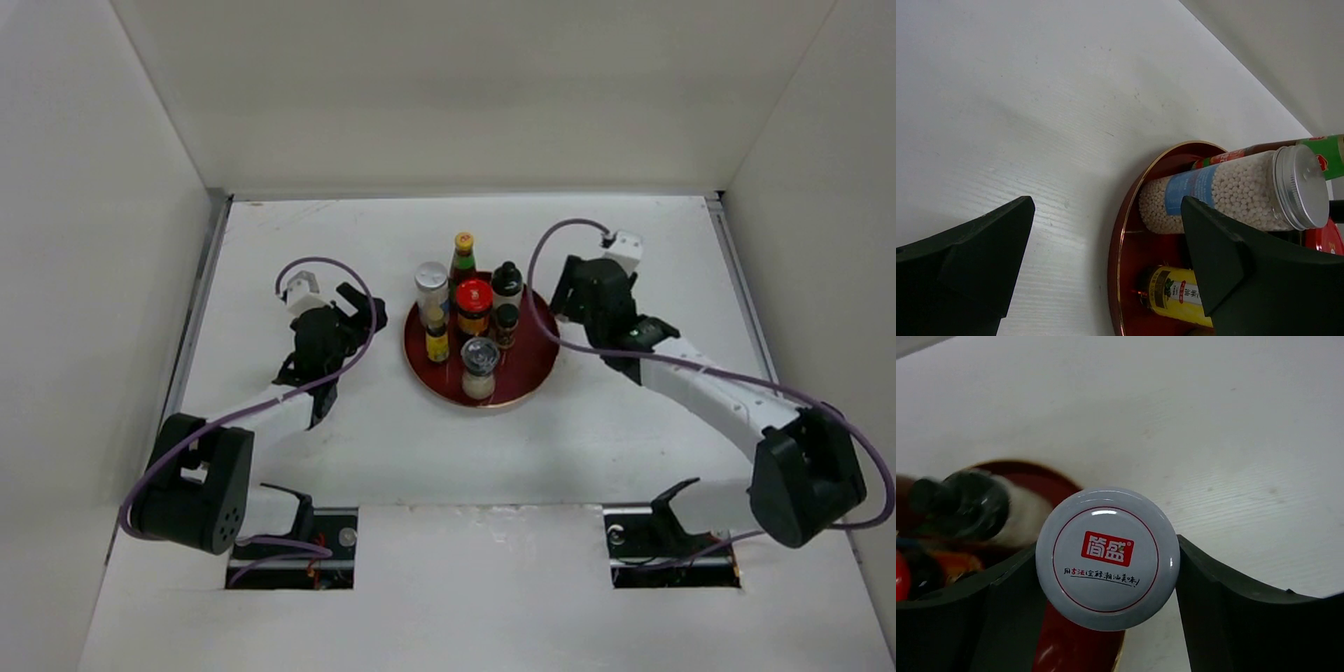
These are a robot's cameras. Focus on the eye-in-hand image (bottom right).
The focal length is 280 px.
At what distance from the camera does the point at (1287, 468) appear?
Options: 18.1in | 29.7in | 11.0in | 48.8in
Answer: 11.0in
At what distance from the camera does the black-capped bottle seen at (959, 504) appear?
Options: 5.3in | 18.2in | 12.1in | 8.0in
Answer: 8.0in
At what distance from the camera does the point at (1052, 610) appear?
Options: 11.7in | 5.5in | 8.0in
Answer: 11.7in
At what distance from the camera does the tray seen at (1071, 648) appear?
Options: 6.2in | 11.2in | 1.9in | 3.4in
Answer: 11.2in
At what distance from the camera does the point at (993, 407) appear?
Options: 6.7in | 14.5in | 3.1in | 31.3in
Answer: 14.5in
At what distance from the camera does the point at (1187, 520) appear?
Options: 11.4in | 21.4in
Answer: 11.4in
